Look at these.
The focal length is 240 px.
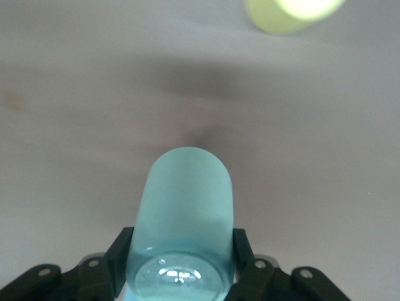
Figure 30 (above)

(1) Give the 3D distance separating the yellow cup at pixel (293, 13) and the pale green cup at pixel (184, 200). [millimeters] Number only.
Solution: 156
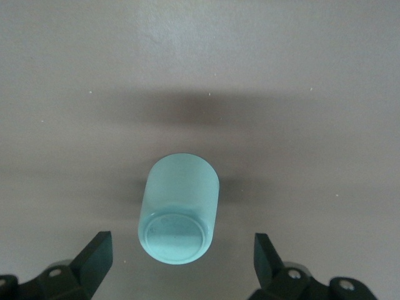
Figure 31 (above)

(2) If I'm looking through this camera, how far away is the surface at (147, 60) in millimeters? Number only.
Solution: 215
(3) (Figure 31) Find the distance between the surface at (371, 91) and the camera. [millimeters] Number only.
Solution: 221
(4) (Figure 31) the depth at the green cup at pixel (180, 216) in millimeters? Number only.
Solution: 174
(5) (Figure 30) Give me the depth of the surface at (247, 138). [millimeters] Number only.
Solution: 309
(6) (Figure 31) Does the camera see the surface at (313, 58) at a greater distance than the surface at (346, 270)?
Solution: No.
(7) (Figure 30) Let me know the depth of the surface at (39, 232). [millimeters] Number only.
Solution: 399
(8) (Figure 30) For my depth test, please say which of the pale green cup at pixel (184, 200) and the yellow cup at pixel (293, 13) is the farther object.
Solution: yellow cup
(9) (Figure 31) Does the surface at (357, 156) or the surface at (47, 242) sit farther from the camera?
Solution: surface at (47, 242)
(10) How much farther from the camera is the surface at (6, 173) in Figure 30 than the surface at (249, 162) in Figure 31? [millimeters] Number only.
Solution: 105
